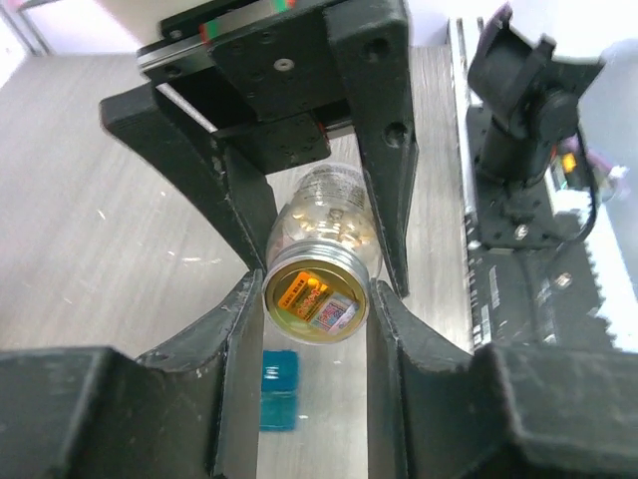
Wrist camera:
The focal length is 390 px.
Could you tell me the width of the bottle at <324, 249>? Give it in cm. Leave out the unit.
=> 4.7
